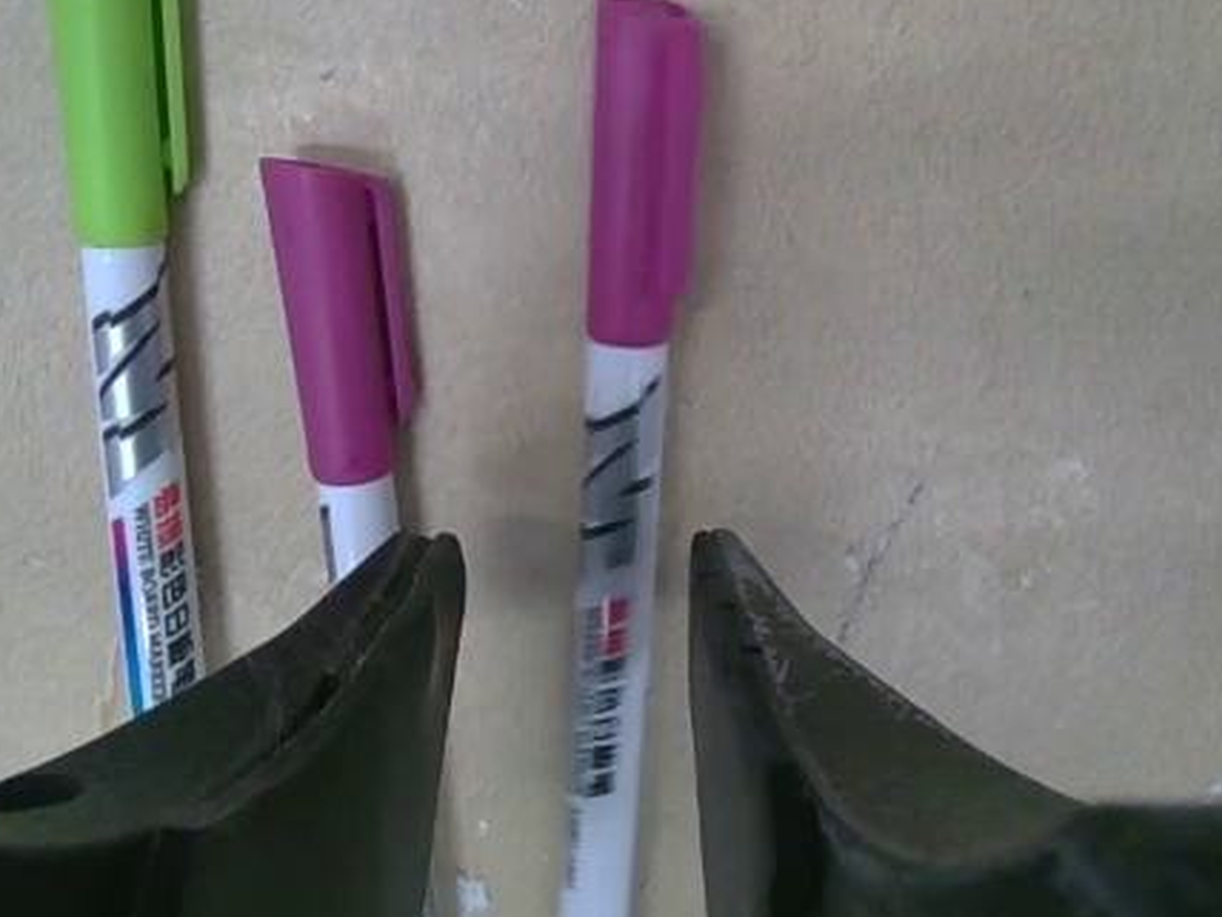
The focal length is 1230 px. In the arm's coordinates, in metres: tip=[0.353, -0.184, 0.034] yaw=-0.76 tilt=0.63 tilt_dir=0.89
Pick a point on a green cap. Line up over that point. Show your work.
Green cap: pixel (115, 67)
Spot straight below the gripper: (581, 522)
Offset right in the image ≈ -0.056 m
Offset up in the image ≈ 0.057 m
Image right, in the arm's axes = (cos(yaw), sin(yaw)) = (cos(-0.76), sin(-0.76)) = (0.725, -0.689)
Image up, in the arm's axes = (-sin(yaw), cos(yaw)) = (0.689, 0.725)
Move = offset right · image right + offset up · image up = -0.056 · (0.725, -0.689) + 0.057 · (0.689, 0.725) = (-0.001, 0.080) m
Goal = tip + move = (0.353, -0.184) + (-0.001, 0.080) = (0.352, -0.104) m
Distance to move = √((-0.001)² + 0.080²) = 0.080 m
Lined up to begin with (within 0.02 m)? 0.080 ≥ 0.02, so no
